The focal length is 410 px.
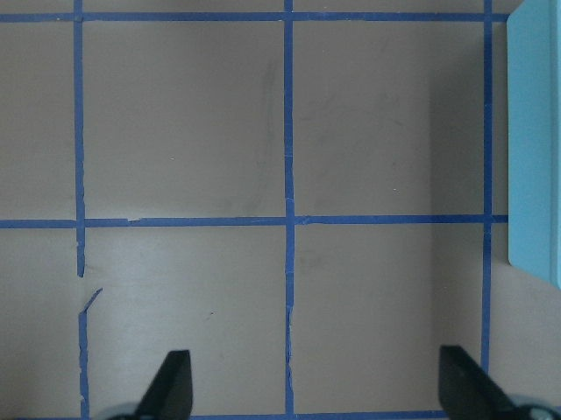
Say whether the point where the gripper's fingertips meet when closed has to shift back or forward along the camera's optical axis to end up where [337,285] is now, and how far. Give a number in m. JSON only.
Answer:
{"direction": "forward", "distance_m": 0.329}

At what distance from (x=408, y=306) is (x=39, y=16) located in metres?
0.554

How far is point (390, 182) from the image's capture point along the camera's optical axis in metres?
0.486

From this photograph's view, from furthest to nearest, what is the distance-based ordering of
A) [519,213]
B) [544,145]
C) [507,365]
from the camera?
[507,365], [519,213], [544,145]

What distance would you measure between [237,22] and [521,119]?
0.342 m

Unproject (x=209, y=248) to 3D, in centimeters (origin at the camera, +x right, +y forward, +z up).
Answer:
(-9.2, 48.3, -4.9)

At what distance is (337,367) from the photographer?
0.493m

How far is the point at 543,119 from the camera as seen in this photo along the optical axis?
1.354 feet

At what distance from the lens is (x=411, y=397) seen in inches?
19.55

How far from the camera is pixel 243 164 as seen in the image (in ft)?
1.575

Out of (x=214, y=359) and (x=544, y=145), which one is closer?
(x=544, y=145)

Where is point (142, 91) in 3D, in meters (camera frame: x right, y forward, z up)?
(-0.167, 0.473, 0.136)

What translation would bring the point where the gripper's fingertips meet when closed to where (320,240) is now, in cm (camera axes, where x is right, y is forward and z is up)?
(3.1, 32.7, 2.0)

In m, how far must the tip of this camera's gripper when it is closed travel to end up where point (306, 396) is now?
0.375

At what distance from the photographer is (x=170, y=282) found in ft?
1.586

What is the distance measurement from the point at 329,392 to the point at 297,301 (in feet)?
0.391

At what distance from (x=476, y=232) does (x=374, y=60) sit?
24.0 centimetres

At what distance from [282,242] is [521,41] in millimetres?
353

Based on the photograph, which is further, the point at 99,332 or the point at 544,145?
the point at 99,332

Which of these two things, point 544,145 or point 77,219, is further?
point 77,219

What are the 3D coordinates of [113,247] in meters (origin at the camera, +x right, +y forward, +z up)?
(-0.204, 0.480, -0.047)

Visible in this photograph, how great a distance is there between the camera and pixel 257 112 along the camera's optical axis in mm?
478

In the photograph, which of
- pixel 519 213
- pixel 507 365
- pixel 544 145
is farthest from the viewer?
pixel 507 365

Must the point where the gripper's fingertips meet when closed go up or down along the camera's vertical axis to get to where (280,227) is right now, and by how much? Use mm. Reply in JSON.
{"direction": "up", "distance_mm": 35}

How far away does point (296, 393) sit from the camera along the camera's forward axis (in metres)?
0.493

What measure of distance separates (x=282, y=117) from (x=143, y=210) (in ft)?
0.650

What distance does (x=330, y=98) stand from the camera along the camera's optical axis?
0.479 meters
